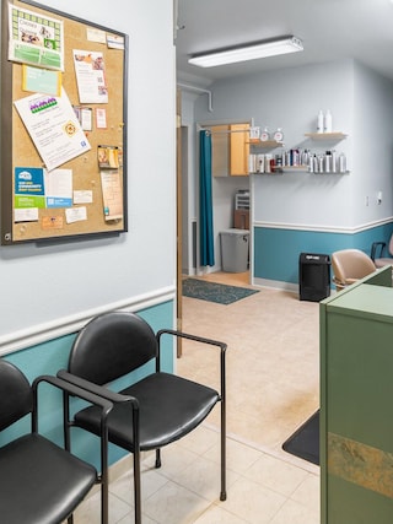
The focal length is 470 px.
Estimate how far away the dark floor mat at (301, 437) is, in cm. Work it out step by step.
Endpoints: (318, 409), (318, 465)
Physical size ≈ 30.5 cm
Apparent size = 465 − 409 = 56 px
Distance from the camera = focal length × physical size / apparent size = 470 × 30.5 / 56 = 256.0 cm
